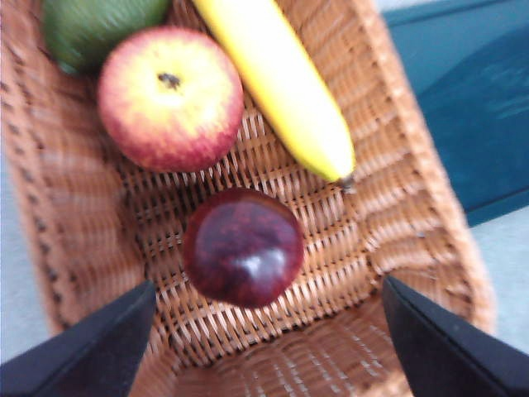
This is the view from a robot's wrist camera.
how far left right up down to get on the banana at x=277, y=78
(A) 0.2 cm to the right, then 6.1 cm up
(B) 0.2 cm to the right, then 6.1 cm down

(A)

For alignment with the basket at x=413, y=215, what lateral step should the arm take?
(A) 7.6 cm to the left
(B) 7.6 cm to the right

(B)

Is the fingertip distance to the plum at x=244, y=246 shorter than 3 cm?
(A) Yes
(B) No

(B)

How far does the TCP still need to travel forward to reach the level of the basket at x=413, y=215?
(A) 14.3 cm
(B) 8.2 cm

(B)

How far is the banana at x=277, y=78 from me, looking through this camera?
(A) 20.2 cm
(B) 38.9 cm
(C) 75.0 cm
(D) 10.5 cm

(A)

